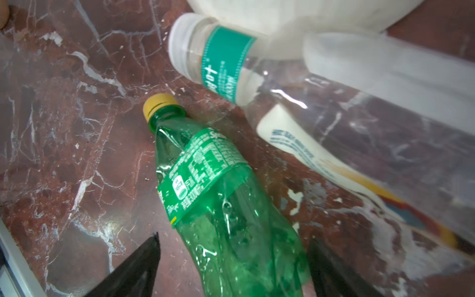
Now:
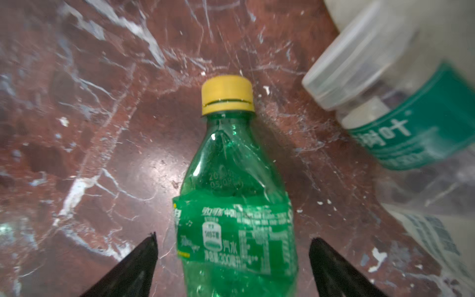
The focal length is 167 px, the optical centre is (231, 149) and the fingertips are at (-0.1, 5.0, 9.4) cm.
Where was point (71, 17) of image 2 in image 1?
[82, 87]
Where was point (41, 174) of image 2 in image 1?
[64, 183]
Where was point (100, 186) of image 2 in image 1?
[93, 183]
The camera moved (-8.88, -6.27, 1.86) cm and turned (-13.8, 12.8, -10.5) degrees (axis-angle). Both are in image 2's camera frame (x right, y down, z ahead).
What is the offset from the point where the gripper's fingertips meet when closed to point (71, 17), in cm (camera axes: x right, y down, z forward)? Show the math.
Match in image 1: (82, 87)
Lens distortion: small
With the camera's turn undone = (82, 87) rotated by (13.8, -12.8, 10.5) degrees = (-19, -42)
Disparity in x = -19 - 71 = -90 px
Pixels from centre = -19 - 231 = -250 px
Depth = (focal length * move right - pixels from centre * move ahead) / disparity = (167 * (-8.88) - (-250) * 1.86) / (-90) = (-1482.96 - (-465)) / (-90) = -1017.96 / (-90) = 11.3 cm
Right of the camera ≈ -10.8 cm
Down from the camera ≈ -8.4 cm
Offset = (right, down, depth) - fingertips = (-10.8, -8.4, 11.3) - (-0.1, 5.0, 9.4) = (-10.7, -13.4, 1.9) cm
Would closing now pinch that exact spot? no
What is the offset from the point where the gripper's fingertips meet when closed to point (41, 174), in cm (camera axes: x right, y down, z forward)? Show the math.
Match in image 1: (64, 183)
Lens distortion: small
With the camera's turn undone = (64, 183) rotated by (13.8, -12.8, 10.5) degrees = (-35, 102)
Disparity in x = -35 - 41 = -76 px
Pixels from centre = -35 - 231 = -266 px
Depth = (focal length * move right - pixels from centre * move ahead) / disparity = (167 * (-8.88) - (-266) * 1.86) / (-76) = (-1482.96 - (-494.76)) / (-76) = -988.2 / (-76) = 13.0 cm
Right of the camera = (x - centre x) * depth / focal length = (41 - 231) * 13.0 / 167 = -14.8 cm
Down from the camera = (y - centre y) * depth / focal length = (174 - 149) * 13.0 / 167 = 1.9 cm
Offset = (right, down, depth) - fingertips = (-14.8, 1.9, 13.0) - (-0.1, 5.0, 9.4) = (-14.7, -3.1, 3.6) cm
Would closing now pinch that exact spot? no
